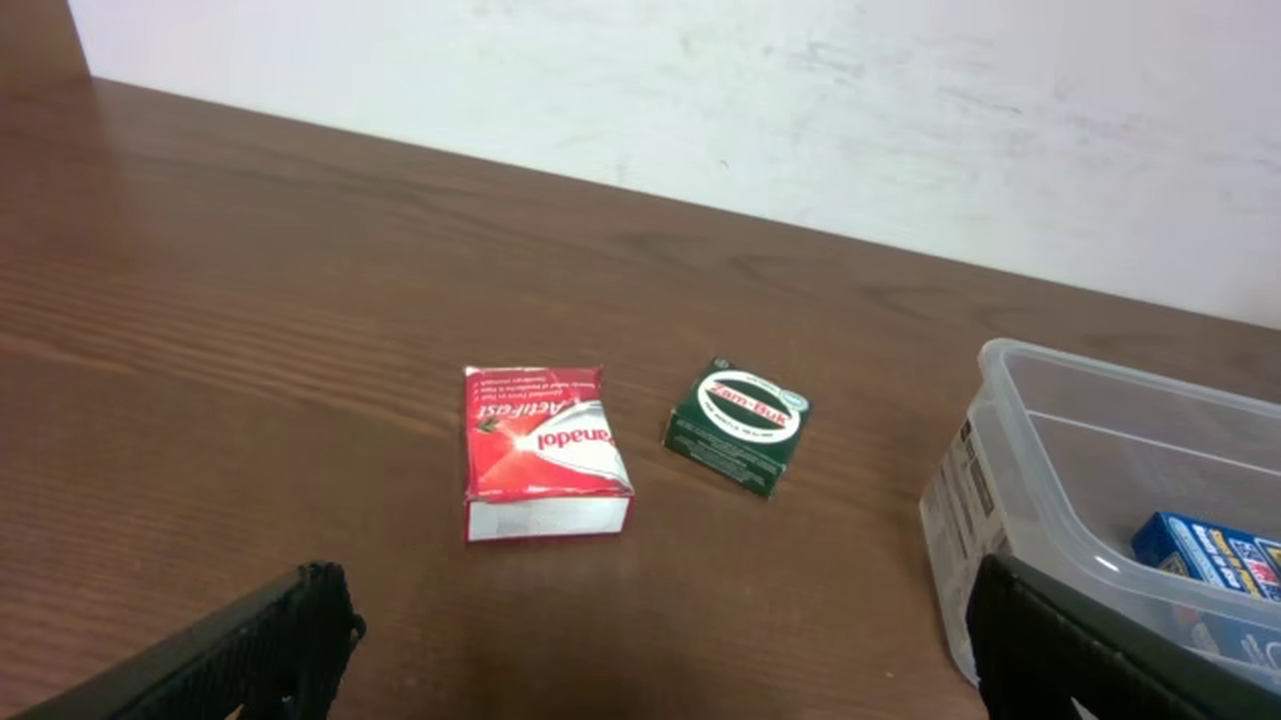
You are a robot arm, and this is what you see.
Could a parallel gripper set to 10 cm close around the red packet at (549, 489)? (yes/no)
yes
